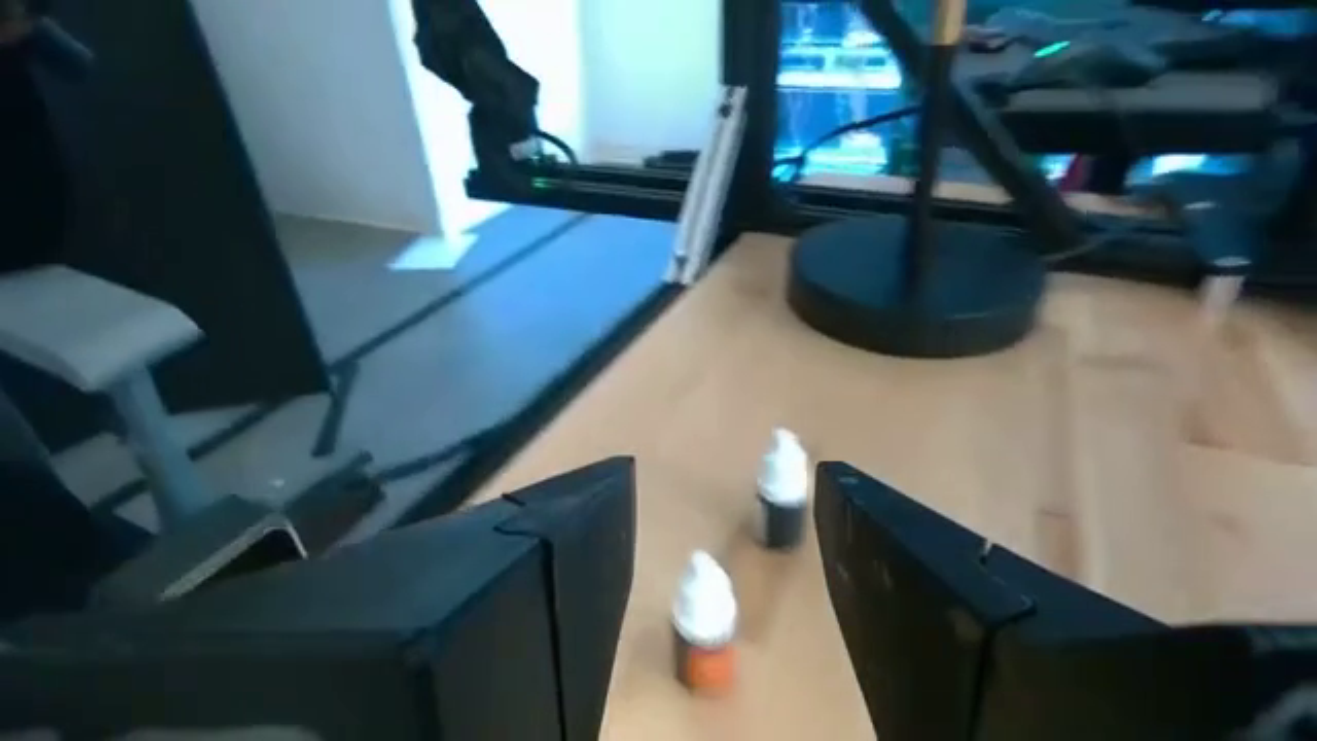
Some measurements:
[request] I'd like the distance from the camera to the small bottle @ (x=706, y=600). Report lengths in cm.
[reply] Roughly 19.3 centimeters.
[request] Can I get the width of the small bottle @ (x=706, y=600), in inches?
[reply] Roughly 0.7 inches.
